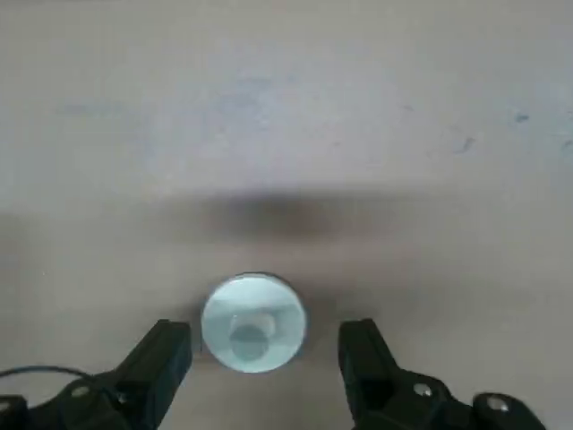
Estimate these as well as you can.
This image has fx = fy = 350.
Are the camera and the spot at pixel (x=95, y=236) separated by more than 10 centimetres? (yes/no)

yes

Kindly provide the distance between the spot at pixel (x=82, y=321) and the spot at pixel (x=317, y=130). Use cm. Number only.

18.0

How far does the camera sit from the spot at pixel (x=469, y=342)? Use cm. Number only.

21.3

